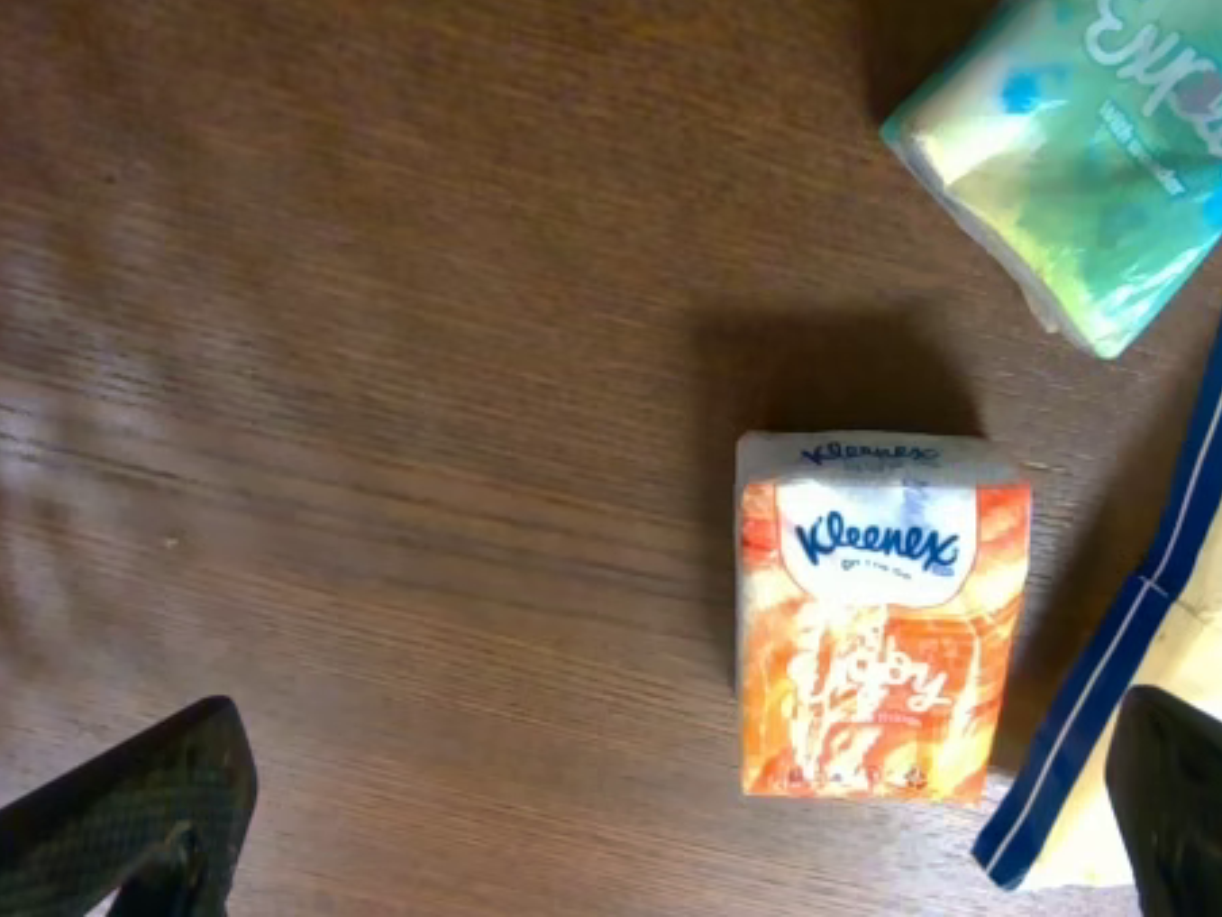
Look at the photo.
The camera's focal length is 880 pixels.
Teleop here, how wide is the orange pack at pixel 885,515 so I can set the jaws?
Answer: approximately 5.0 cm
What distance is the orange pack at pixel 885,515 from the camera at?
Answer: approximately 15.5 cm
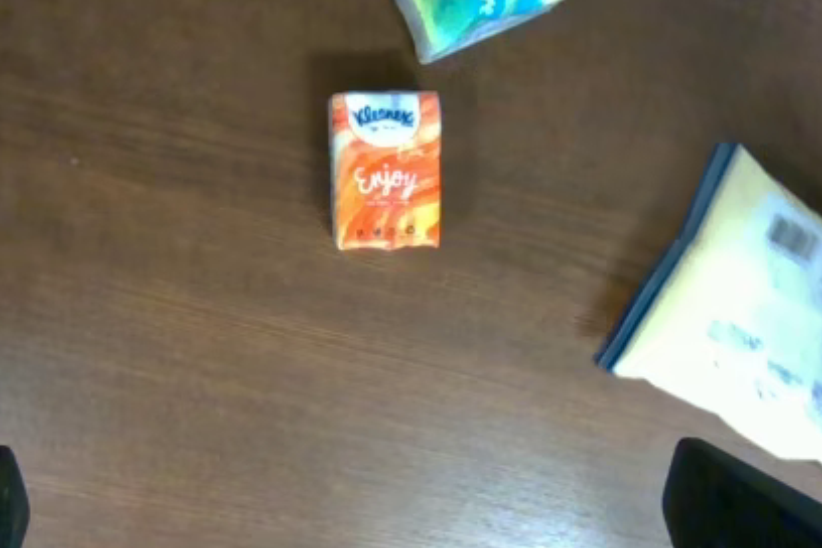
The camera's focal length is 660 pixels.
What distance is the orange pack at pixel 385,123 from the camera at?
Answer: approximately 30.8 cm
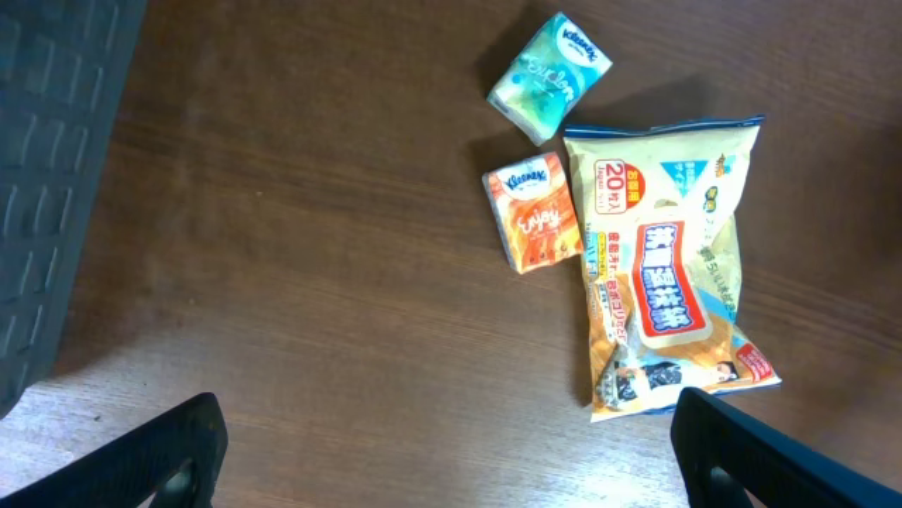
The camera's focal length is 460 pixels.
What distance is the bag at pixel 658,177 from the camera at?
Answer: approximately 31.9 cm
